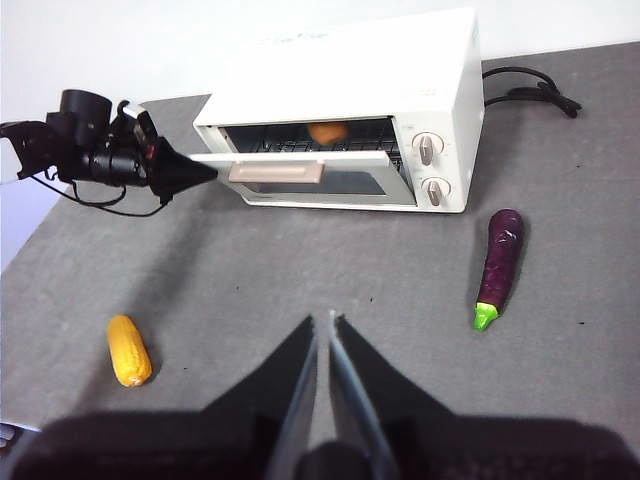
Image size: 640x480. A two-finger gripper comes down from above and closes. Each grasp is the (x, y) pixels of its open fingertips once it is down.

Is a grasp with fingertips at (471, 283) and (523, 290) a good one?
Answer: Yes

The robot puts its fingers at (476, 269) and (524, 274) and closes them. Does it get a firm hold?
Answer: Yes

